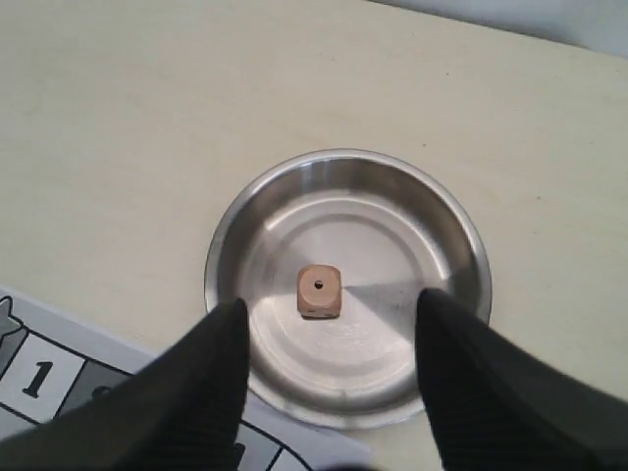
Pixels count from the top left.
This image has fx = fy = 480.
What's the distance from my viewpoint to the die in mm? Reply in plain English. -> Roughly 308mm.
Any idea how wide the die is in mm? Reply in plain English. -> Somewhere near 27mm.
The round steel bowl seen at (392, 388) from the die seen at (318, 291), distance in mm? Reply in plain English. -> They're about 78mm apart.
